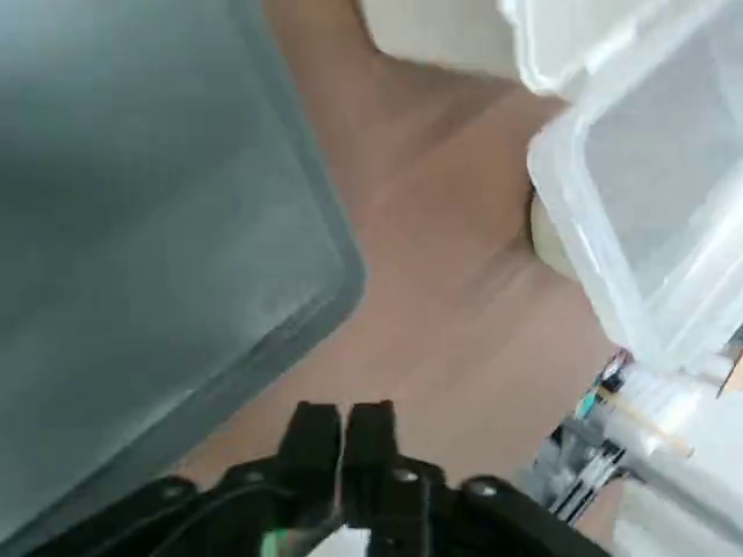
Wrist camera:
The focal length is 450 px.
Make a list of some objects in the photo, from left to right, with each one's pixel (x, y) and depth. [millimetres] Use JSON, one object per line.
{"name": "dark gray tray", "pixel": [174, 237], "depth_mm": 211}
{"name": "white plastic container", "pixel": [543, 43], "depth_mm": 166}
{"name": "clear plastic container", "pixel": [557, 42], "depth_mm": 172}

